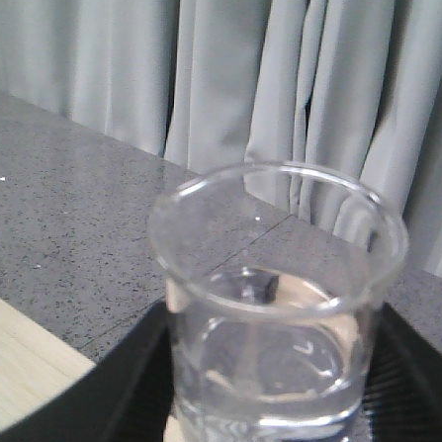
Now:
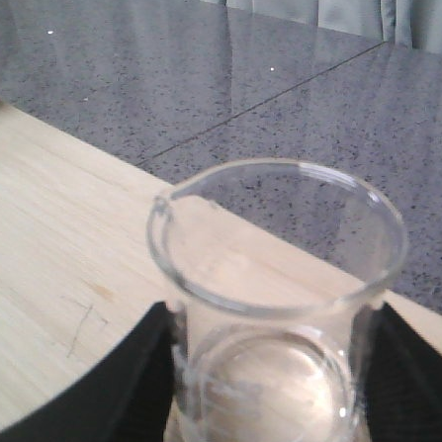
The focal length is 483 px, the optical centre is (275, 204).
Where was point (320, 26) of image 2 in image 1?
[243, 191]
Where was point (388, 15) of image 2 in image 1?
[294, 195]
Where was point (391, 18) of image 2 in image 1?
[296, 198]
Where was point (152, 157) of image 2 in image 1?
[98, 337]
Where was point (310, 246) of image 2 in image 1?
hidden
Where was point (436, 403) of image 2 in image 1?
on the gripper
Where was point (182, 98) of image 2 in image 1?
[124, 269]
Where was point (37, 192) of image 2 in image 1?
[9, 386]
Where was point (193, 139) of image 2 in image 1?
[132, 318]
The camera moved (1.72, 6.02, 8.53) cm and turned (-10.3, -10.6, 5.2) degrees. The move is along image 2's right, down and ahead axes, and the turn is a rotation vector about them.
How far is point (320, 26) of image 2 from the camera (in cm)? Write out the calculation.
In image 1: (243, 191)
Lens distortion: small
Without the rotation = (243, 191) rotated by (10.3, 10.6, -5.2) degrees = (328, 101)
Disparity in y = 101 − 26 = 75 px
Pixels from centre = 101 − 204 = -103 px
Depth = (focal length × move down − pixels from centre × move ahead) / disparity = (483 × 6.02 − (-103) × 8.53) / 75 = (2907.66 − (-878.59)) / 75 = 3786.25 / 75 = 50.5 cm
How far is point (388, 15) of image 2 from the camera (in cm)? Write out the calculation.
In image 1: (294, 195)
Lens distortion: small
Without the rotation = (294, 195) rotated by (10.3, 10.6, -5.2) degrees = (382, 99)
Disparity in y = 99 − 15 = 84 px
Pixels from centre = 99 − 204 = -105 px
Depth = (focal length × move down − pixels from centre × move ahead) / disparity = (483 × 6.02 − (-105) × 8.53) / 84 = (2907.66 − (-895.65)) / 84 = 3803.31 / 84 = 45.3 cm
